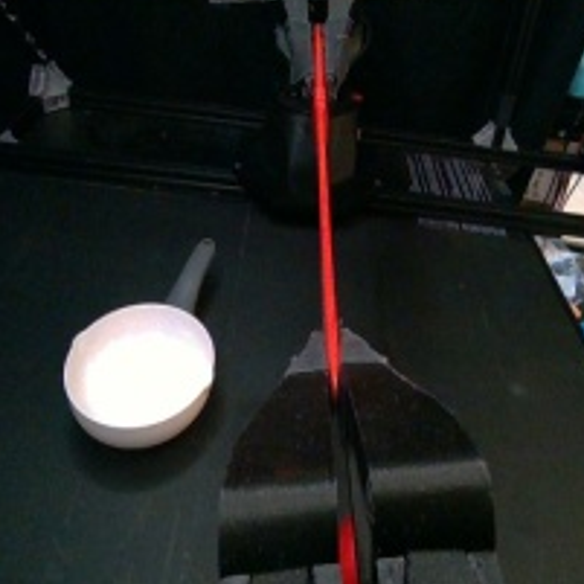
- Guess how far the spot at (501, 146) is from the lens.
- 773 millimetres
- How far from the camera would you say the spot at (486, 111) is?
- 770 millimetres
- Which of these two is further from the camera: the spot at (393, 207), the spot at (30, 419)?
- the spot at (393, 207)
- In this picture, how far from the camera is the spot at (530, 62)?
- 719 millimetres
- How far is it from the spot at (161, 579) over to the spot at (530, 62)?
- 763 millimetres
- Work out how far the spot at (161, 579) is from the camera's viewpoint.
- 303 millimetres
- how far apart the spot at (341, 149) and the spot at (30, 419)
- 411 millimetres
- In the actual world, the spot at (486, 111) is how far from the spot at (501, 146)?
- 53 millimetres
